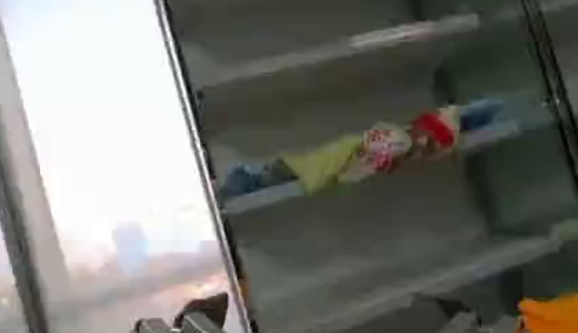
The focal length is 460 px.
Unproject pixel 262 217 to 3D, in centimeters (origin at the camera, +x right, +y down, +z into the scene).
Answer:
(-8.6, 17.0, 150.6)

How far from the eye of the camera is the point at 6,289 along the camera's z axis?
5.146ft

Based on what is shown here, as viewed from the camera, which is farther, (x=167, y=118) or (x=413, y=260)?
(x=167, y=118)

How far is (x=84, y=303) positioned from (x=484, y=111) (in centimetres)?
147.4

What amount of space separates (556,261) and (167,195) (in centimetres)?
131.6

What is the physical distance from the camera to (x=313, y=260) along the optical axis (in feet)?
4.97

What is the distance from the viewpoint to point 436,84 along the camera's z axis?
1686 mm

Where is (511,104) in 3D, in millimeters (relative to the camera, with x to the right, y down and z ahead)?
(673, -187, 1374)

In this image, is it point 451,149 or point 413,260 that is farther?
point 413,260

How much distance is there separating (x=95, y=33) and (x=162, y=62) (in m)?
0.26

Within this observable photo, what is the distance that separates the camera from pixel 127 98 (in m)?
1.71

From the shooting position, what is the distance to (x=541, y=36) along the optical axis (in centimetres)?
124.3

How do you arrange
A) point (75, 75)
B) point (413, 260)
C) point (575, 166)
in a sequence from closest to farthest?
1. point (575, 166)
2. point (413, 260)
3. point (75, 75)

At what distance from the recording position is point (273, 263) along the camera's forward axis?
1.49 metres

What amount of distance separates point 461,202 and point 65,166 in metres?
1.43

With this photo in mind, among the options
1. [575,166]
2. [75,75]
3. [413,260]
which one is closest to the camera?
[575,166]

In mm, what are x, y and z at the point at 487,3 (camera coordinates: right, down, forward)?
(590, -481, 1362)

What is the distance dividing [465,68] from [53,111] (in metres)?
1.46

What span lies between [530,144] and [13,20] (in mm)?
1821

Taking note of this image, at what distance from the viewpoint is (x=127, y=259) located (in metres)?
1.63

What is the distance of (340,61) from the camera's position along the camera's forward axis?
1313mm

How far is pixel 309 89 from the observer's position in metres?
1.53
